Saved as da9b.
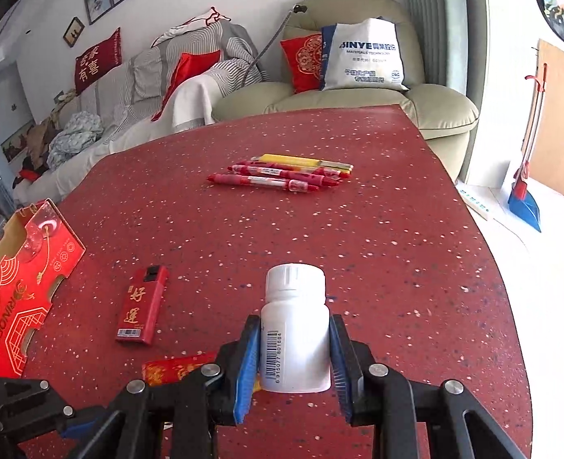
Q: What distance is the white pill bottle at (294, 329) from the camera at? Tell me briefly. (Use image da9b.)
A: 3.7 inches, roughly.
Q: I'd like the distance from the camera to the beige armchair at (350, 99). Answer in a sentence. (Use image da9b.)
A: I'd estimate 30.1 inches.
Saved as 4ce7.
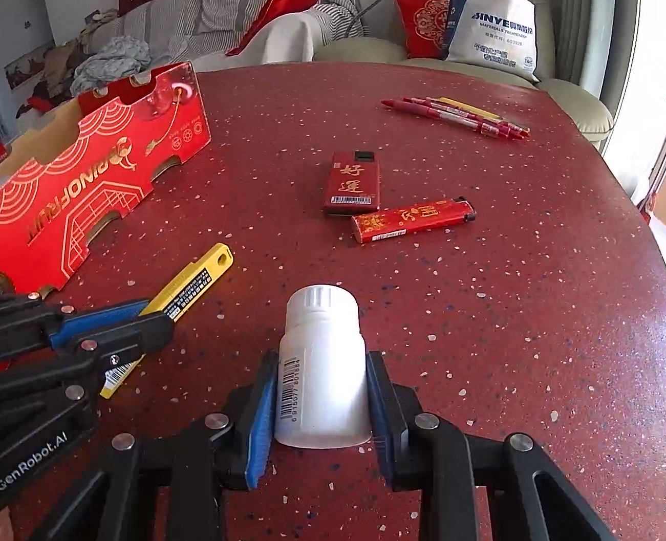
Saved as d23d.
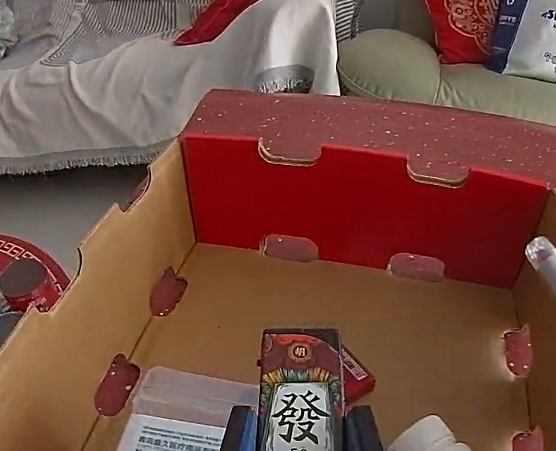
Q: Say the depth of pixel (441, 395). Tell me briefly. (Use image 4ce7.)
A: 4.6 inches from the camera.
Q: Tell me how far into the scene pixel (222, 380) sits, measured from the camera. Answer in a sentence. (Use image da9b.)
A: I'd estimate 2.9 inches.
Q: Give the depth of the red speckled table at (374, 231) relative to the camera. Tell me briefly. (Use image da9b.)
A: 7.5 inches.
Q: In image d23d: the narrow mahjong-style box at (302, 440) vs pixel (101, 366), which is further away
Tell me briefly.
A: Looks like pixel (101, 366).
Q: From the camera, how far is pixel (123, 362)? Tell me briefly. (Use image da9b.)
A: Roughly 5.6 inches.
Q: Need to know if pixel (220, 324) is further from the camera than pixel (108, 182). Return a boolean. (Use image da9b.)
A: False
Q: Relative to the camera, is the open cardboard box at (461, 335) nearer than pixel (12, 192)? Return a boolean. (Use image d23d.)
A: True
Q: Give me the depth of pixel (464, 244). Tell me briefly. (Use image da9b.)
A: Close to 6.4 inches.
